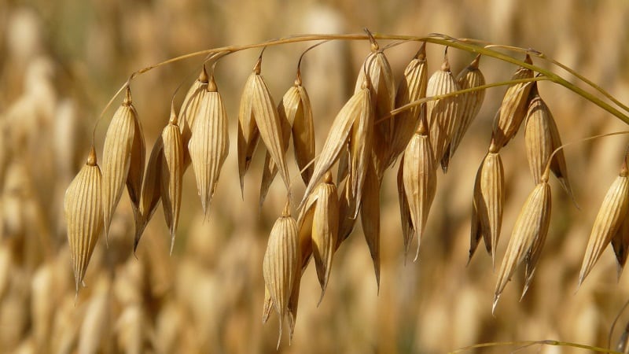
Edge to edge, how wide is the oat husk at (123,158) (centimeters)? Digits only. 0.6
Actual length of the oat husk at (123,158), please. Give it in centimeters. Digits only. 2.4
Tell me the distance from the viewpoint to the oat husk at (123,158). Give it in centimeters. Digits only. 19.1
